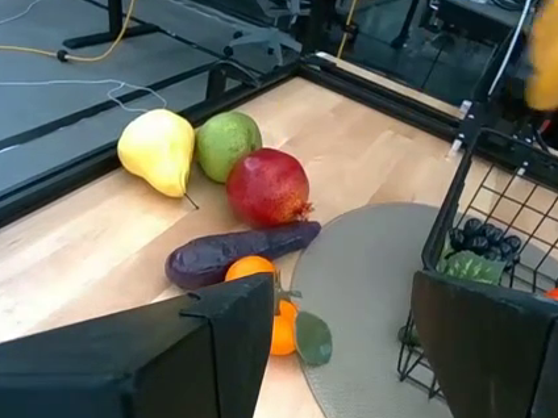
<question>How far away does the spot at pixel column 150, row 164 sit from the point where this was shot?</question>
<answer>45.5 cm</answer>
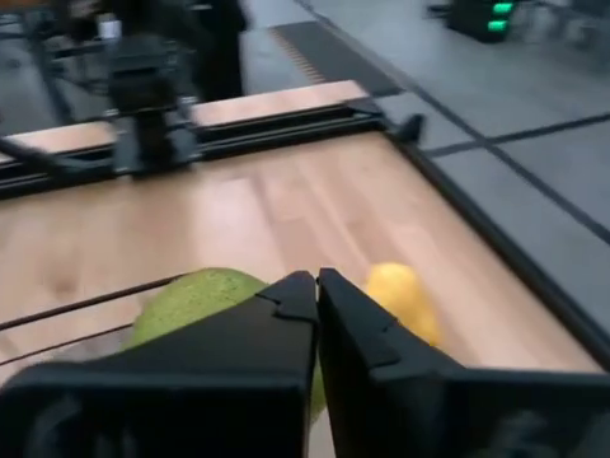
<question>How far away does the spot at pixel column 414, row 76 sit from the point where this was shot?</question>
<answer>284.2 cm</answer>
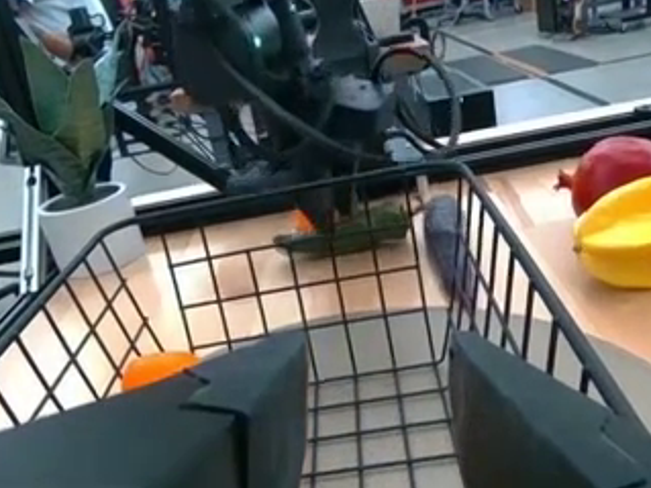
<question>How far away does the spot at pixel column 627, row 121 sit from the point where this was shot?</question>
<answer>77.9 cm</answer>
